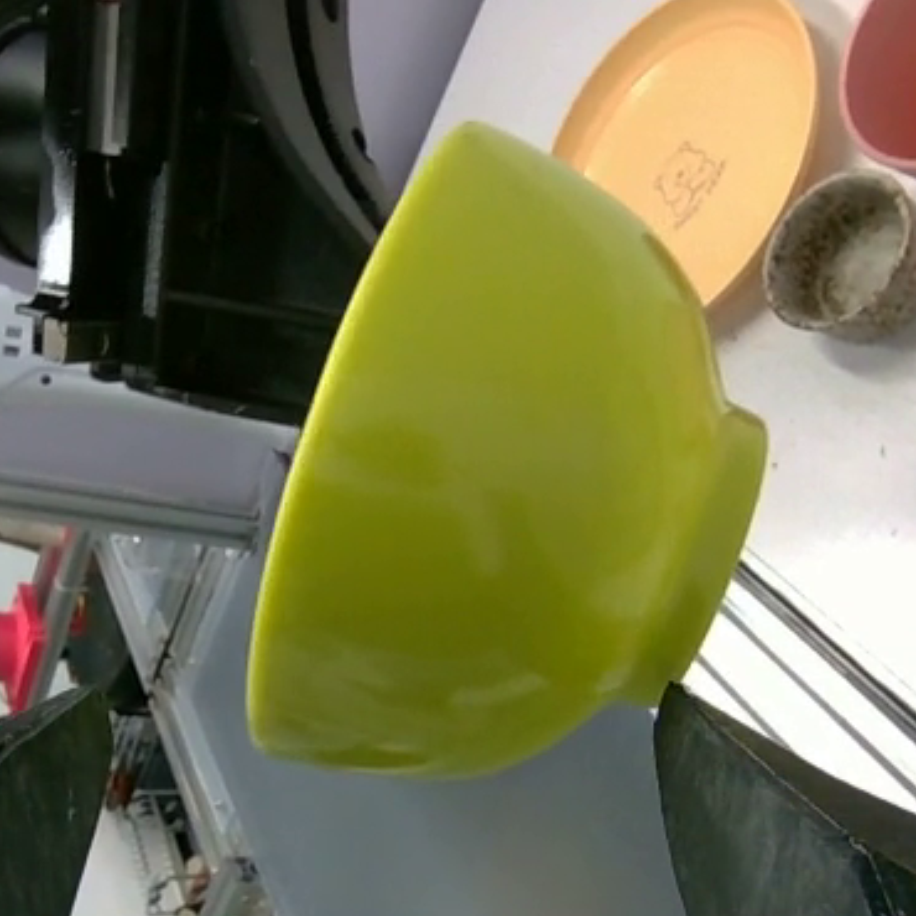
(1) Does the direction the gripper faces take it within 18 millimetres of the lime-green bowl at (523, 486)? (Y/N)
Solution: N
